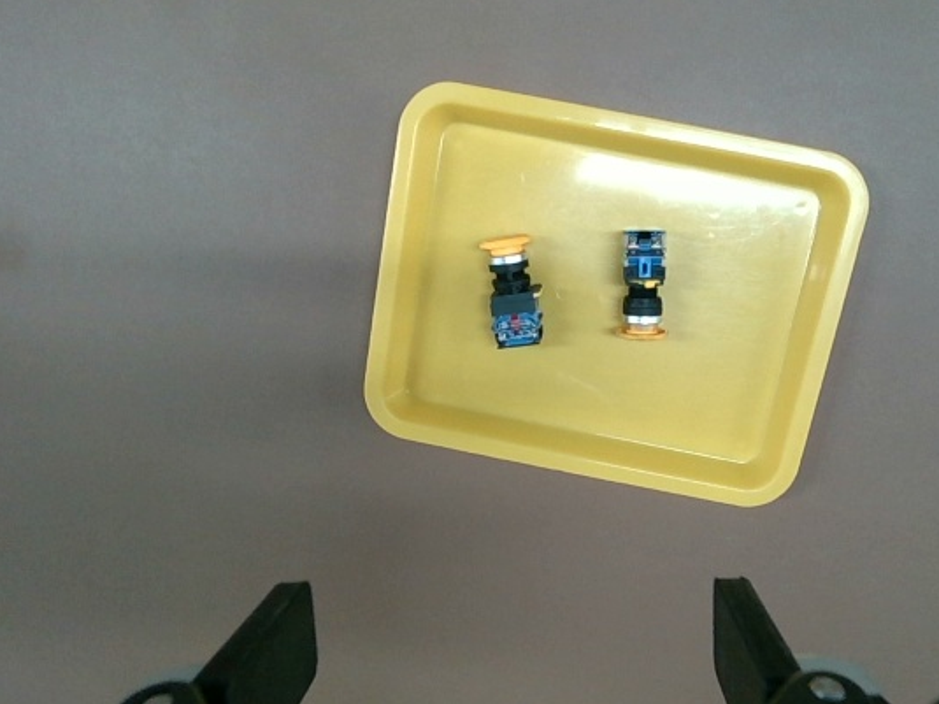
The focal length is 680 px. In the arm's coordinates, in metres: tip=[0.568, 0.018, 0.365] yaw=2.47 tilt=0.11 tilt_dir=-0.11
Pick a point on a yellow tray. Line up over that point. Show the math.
Yellow tray: at (701, 411)
Where the gripper would land: (585, 337)
Offset right in the image ~ 0.090 m
Offset up in the image ~ -0.059 m
Image right, in the arm's axes = (cos(yaw), sin(yaw)) = (cos(2.47), sin(2.47)) = (-0.783, 0.622)
Image up, in the arm's axes = (-sin(yaw), cos(yaw)) = (-0.622, -0.783)
Move = offset right * image right + offset up * image up = 0.090 * (-0.783, 0.622) + (-0.059) * (-0.622, -0.783) = (-0.034, 0.102) m
Target = tip + move = (0.568, 0.018) + (-0.034, 0.102) = (0.534, 0.120) m
Length of the move = sqrt((-0.034)**2 + 0.102**2) = 0.108 m
Lined up already (within 0.02 m)? 0.108 >= 0.02, so no
